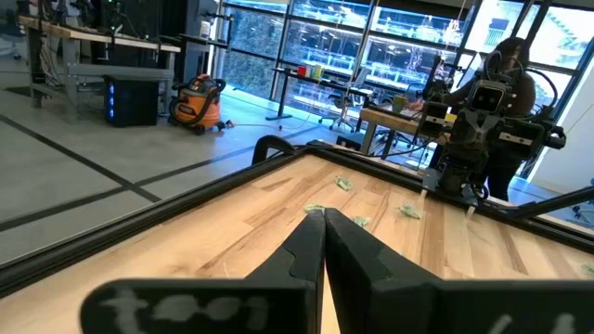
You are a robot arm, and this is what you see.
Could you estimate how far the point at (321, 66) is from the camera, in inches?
163.6
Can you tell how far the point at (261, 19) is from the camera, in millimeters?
4657
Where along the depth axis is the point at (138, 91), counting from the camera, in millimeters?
2998
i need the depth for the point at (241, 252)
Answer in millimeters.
376
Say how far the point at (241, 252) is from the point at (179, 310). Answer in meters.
0.356
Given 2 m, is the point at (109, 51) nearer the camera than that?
no
